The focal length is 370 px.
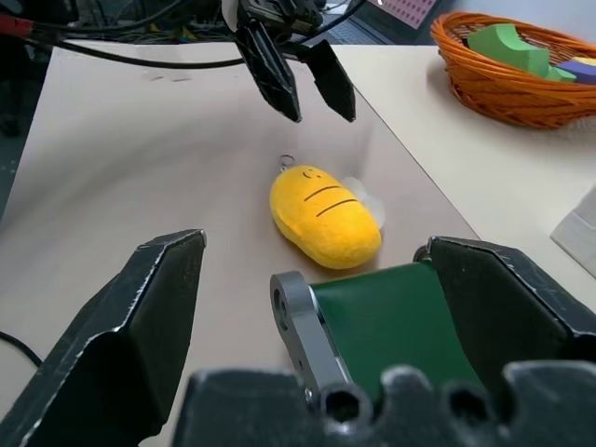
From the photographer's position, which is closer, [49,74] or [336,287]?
[336,287]

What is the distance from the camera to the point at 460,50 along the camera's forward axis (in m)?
0.44

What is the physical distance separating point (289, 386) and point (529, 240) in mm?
366

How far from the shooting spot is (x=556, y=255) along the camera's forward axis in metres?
0.33

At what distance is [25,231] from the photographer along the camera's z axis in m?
0.27

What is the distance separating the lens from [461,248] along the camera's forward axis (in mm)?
84

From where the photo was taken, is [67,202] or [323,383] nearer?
[323,383]

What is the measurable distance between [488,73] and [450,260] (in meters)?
0.41

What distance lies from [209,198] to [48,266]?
13.0 cm

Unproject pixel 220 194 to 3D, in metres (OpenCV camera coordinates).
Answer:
(-0.065, -0.025, 0.328)

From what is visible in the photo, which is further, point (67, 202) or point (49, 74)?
point (49, 74)

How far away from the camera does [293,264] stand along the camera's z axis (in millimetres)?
283

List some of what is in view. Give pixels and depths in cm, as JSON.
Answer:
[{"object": "toy", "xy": [326, 215], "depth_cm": 26.6}, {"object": "roller", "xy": [299, 326], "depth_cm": 17.9}]

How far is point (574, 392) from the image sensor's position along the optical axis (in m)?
0.05

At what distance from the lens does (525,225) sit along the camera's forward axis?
1.171 feet

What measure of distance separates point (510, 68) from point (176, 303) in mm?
462

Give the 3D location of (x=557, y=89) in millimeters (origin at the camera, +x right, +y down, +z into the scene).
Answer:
(296, -148, 408)

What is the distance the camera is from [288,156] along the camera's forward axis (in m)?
0.38
